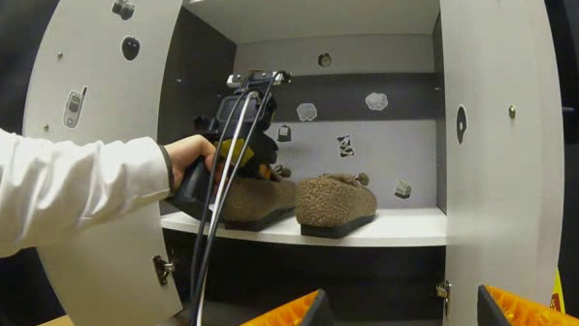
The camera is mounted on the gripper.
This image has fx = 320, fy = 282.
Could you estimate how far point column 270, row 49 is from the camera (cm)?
75.5 centimetres
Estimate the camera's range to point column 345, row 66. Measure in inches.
27.7 inches
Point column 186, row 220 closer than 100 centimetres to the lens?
yes
